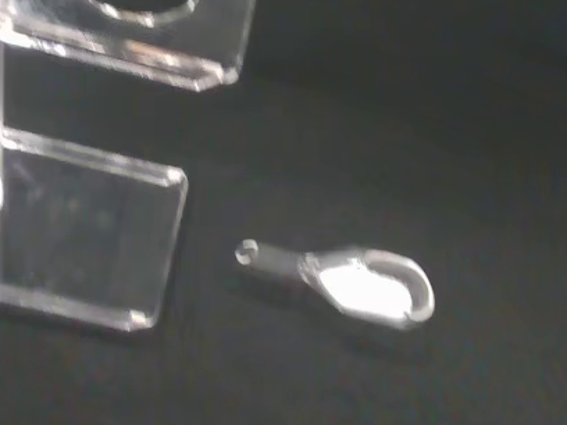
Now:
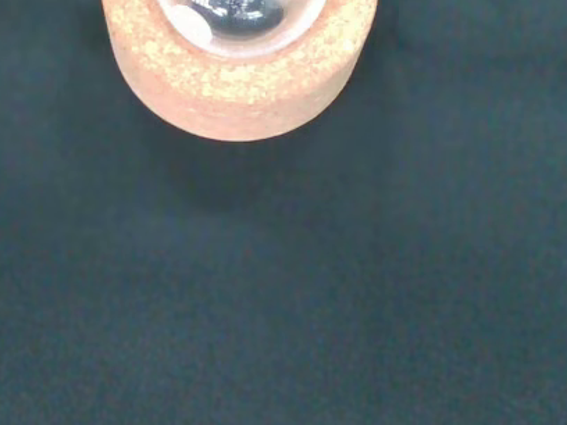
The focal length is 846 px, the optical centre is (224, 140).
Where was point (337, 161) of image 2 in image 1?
out of view
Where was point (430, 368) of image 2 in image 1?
out of view
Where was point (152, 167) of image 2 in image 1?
out of view
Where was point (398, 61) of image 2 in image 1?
out of view
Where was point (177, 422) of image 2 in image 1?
out of view
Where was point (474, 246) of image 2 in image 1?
out of view
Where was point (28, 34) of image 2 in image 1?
out of view
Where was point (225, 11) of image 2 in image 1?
out of view
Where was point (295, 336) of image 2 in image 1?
out of view
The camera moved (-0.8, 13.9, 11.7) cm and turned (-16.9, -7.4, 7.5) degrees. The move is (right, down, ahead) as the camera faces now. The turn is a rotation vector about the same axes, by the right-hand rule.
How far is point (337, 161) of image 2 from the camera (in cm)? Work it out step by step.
In image 1: out of view, so can't triangulate
Estimated depth ≈ 25.1 cm
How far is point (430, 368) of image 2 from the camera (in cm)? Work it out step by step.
In image 1: out of view, so can't triangulate
Estimated depth ≈ 23.2 cm
